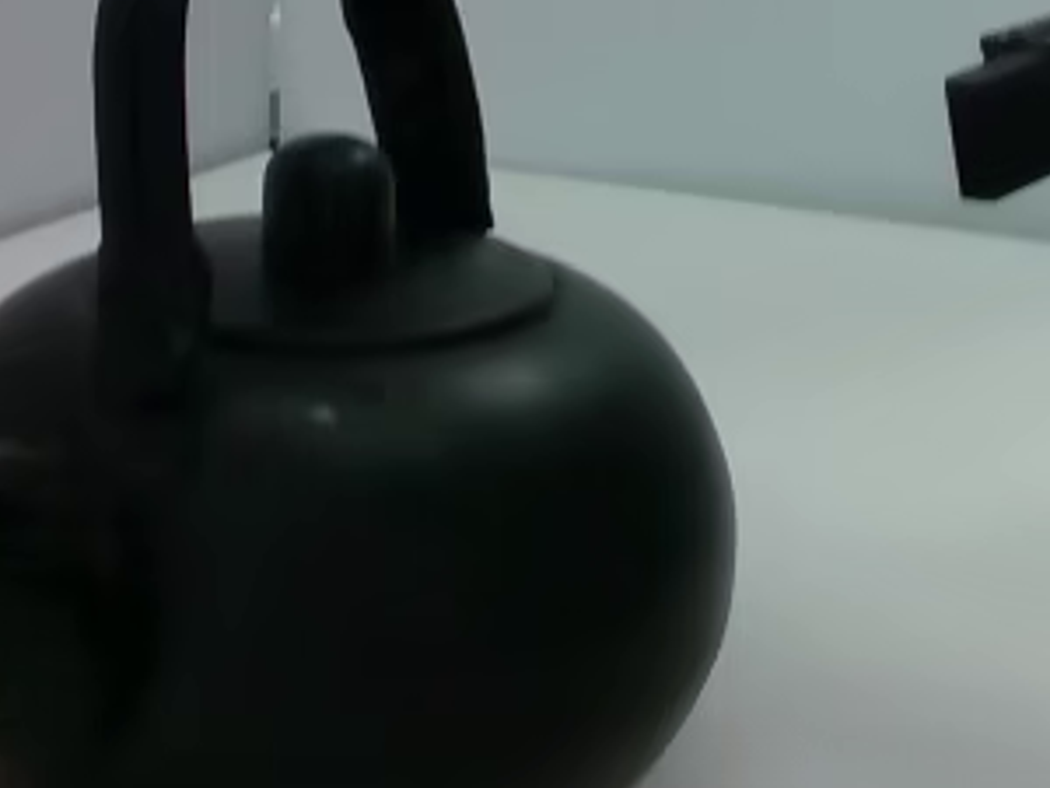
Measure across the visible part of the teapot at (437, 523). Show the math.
Physical size: about 12.0 cm
Opposite edges: (70, 260), (690, 705)
Size in pixels = sqrt((690 - 70)^2 + (705 - 260)^2) = 763 px
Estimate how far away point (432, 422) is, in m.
0.300
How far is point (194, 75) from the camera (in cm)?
80.5
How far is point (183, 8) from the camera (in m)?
0.300
